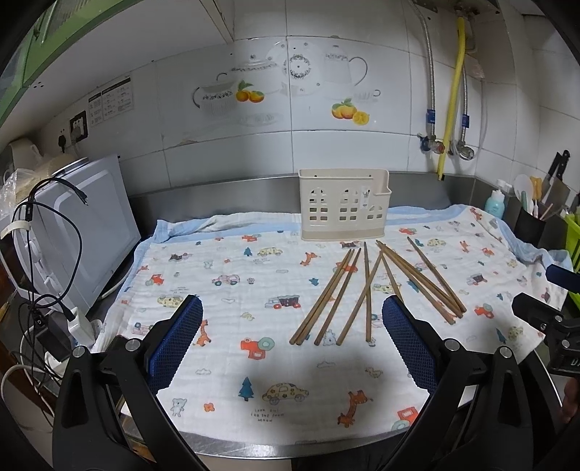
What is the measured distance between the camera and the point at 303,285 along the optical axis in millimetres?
366

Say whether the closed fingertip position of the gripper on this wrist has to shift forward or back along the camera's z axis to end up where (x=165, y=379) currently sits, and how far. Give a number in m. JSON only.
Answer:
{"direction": "back", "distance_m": 0.069}

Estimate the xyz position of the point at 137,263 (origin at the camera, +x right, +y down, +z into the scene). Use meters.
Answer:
(-0.351, 0.067, 0.414)

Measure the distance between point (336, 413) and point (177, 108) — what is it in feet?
2.122

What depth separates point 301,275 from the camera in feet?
1.264

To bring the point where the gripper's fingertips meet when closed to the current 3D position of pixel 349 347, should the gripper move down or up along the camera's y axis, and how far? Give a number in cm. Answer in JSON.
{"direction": "down", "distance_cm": 11.3}

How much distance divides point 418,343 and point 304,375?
0.673 ft

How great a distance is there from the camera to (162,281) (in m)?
0.375

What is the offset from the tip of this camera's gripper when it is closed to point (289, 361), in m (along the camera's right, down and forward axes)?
(-0.004, 0.123, 0.115)

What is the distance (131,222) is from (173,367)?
1.759ft

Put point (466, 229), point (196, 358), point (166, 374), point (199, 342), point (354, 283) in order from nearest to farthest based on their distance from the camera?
point (166, 374), point (196, 358), point (199, 342), point (354, 283), point (466, 229)

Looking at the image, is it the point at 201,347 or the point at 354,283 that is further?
the point at 354,283

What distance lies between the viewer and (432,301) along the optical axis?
0.300 meters

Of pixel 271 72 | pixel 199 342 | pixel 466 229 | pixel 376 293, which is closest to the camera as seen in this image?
pixel 199 342

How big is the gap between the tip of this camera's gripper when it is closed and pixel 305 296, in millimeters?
224

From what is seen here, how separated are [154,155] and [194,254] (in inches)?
11.42

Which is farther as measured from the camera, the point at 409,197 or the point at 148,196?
the point at 409,197

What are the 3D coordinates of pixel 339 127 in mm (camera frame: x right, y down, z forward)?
(116, -264, 498)

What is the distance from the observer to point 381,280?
1.189ft

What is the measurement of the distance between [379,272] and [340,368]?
19.8 cm

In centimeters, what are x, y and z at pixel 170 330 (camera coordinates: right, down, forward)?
(-4.9, 3.9, 7.4)

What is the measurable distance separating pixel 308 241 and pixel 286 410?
345mm

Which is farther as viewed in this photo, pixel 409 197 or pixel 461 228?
pixel 409 197

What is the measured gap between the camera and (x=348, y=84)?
0.442m

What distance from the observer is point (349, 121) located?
49.1cm

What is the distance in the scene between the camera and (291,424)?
0.561 feet

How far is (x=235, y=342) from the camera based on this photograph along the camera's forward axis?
269 mm
